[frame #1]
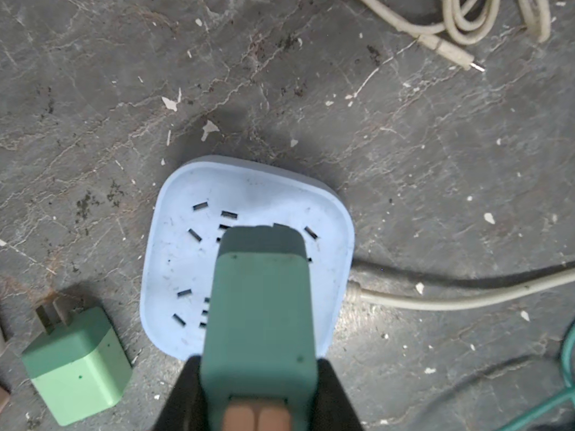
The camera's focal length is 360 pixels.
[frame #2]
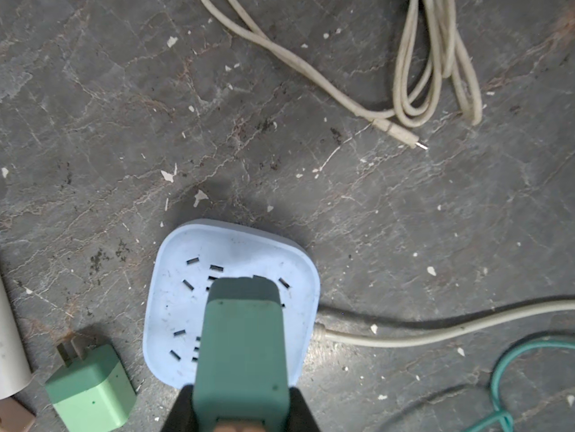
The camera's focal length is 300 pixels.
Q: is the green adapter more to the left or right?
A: Left.
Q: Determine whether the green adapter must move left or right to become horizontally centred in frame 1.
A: Right.
